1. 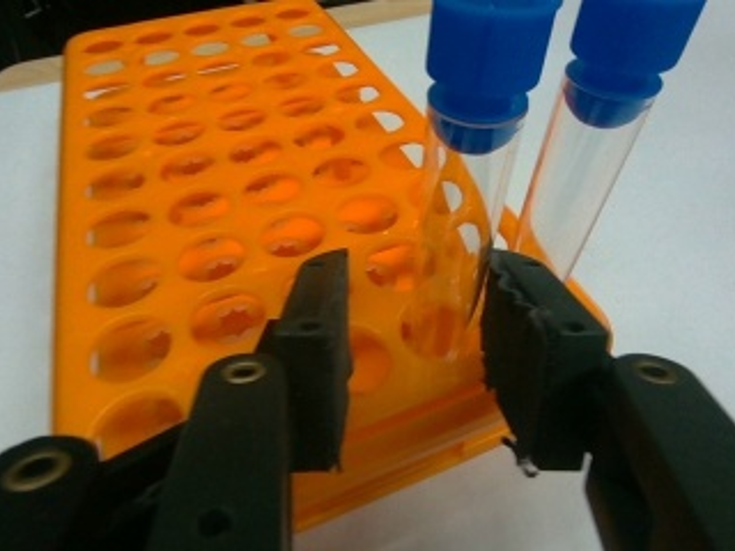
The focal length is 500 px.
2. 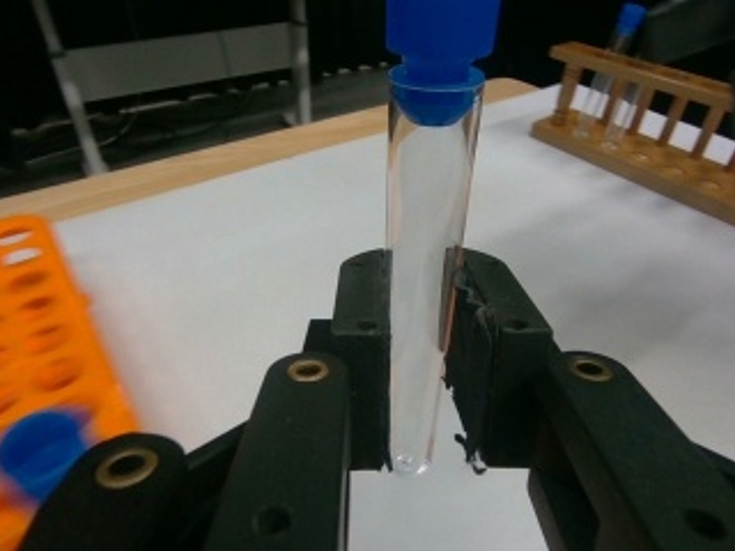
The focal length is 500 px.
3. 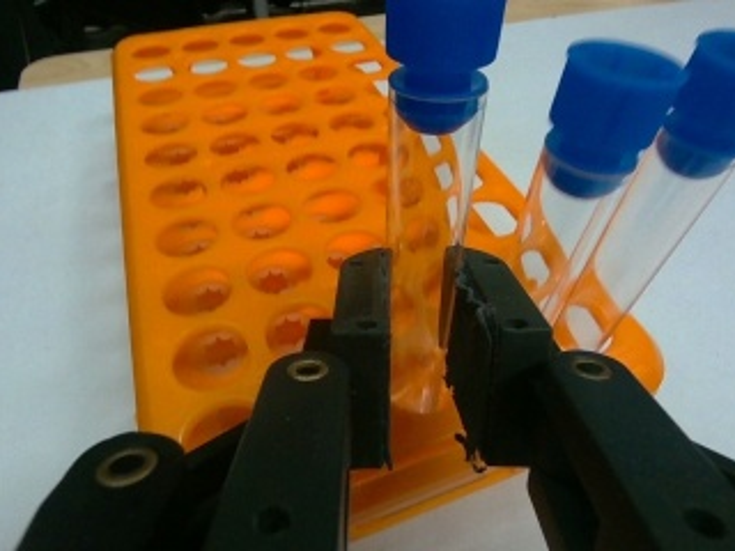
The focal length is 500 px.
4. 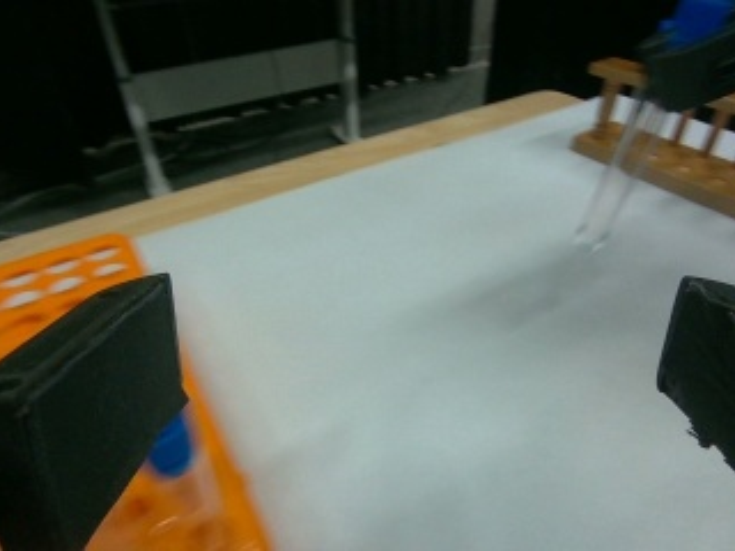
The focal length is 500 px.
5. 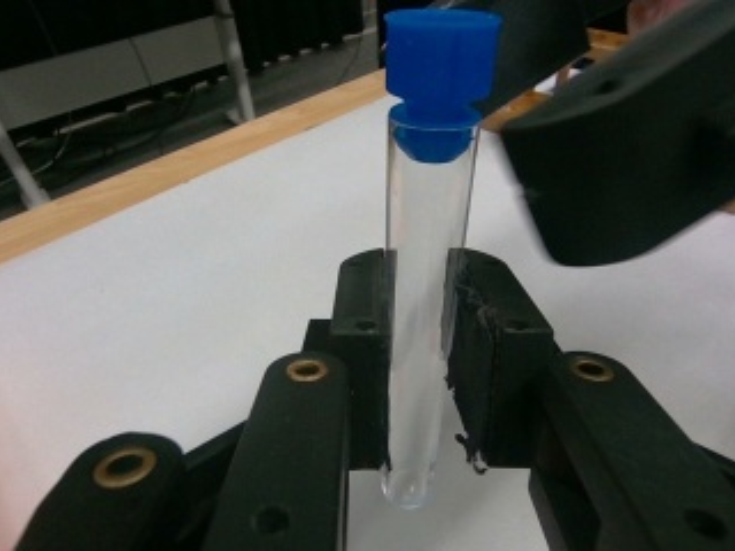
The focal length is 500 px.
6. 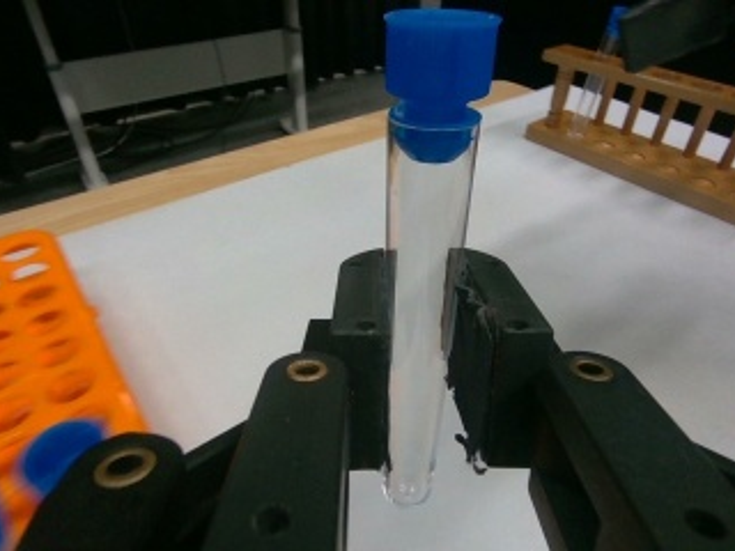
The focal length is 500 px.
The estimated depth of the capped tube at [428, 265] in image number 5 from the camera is 0.08 m.
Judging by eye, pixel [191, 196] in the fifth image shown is 0.38 m from the camera.
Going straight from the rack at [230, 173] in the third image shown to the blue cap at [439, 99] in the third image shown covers 0.12 m.
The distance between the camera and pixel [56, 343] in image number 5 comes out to 0.28 m.
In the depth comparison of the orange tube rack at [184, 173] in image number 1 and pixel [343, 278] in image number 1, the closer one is pixel [343, 278] in image number 1.
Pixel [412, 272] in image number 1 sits 0.13 m from the camera.
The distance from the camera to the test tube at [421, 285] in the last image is 0.08 m.
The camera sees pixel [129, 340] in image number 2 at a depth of 0.27 m.
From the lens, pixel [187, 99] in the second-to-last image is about 2.10 m away.
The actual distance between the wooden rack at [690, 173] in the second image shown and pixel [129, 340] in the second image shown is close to 0.44 m.
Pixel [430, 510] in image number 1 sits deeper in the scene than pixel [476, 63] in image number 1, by 0.07 m.
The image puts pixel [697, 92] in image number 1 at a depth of 0.28 m.
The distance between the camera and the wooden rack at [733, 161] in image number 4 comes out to 0.46 m.
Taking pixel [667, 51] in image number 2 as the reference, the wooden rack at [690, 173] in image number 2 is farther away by 0.18 m.
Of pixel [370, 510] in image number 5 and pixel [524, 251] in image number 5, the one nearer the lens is pixel [370, 510] in image number 5.
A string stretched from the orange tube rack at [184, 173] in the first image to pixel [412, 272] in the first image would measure 0.09 m.
